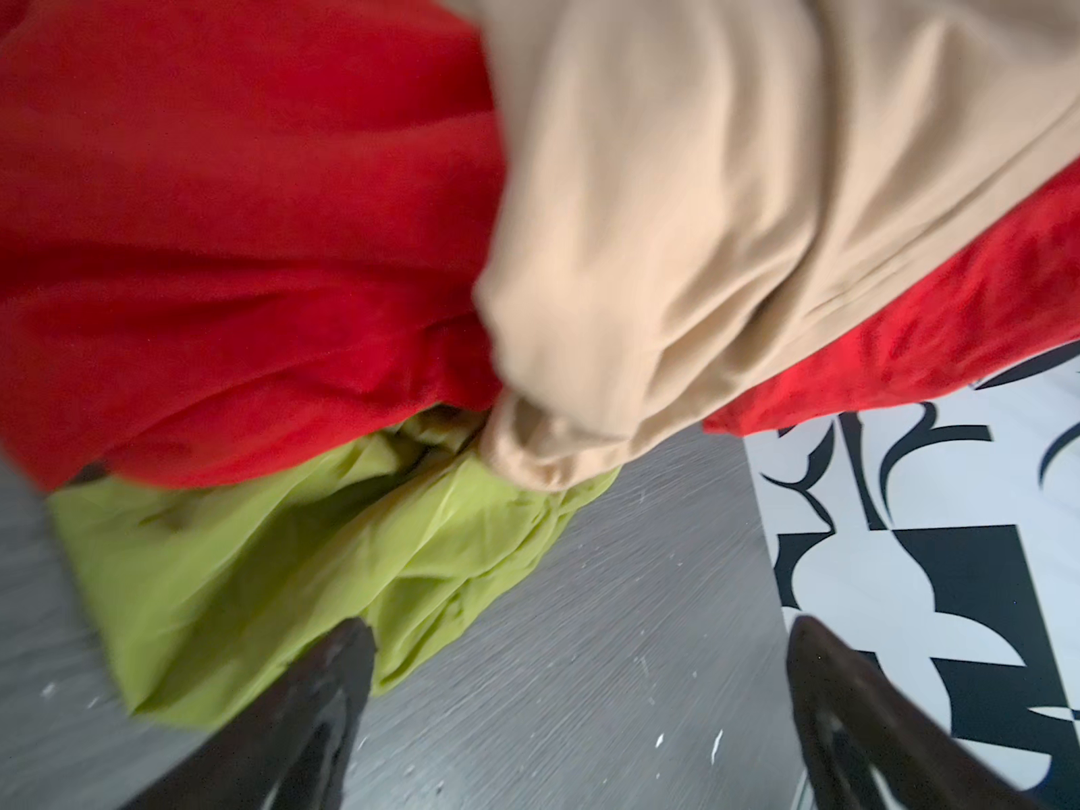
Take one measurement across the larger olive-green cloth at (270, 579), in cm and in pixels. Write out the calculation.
Actual size ~ 26.1 cm
Edges: (93, 617), (571, 516)
Apparent size = sqrt((571 - 93)**2 + (617 - 516)**2) = 489 px
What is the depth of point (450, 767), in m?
0.247
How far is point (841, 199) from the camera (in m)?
0.105
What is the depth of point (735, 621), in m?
0.571
